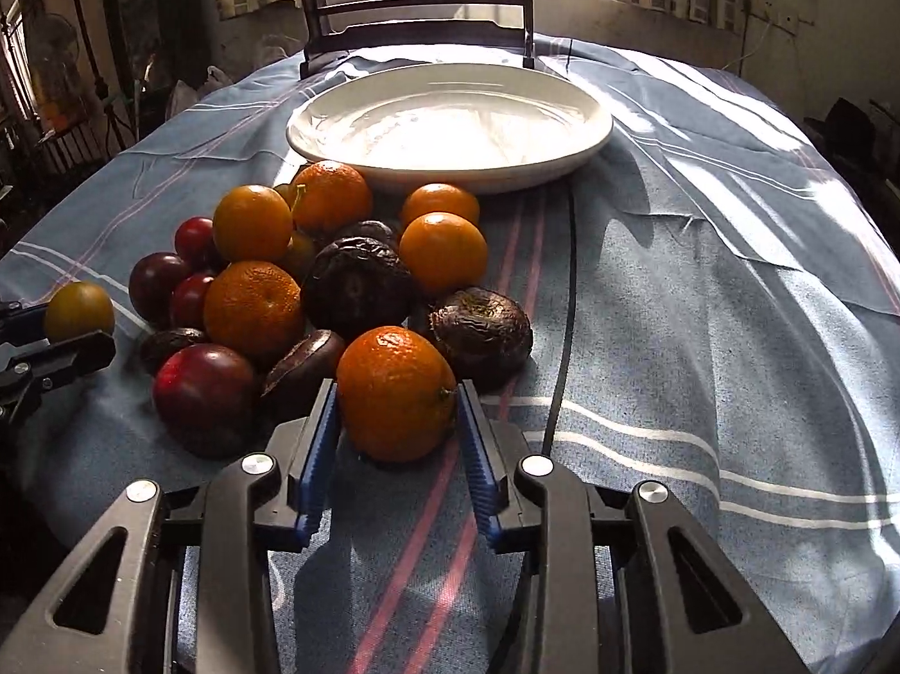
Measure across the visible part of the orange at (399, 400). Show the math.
True size ≈ 4.3 cm
Edges: (386, 325), (410, 462)
Apparent size = √((410 − 386)² + (462 − 325)²) = 139 px
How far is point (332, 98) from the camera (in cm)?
34.1
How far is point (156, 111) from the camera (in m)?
1.413
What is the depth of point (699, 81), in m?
0.458
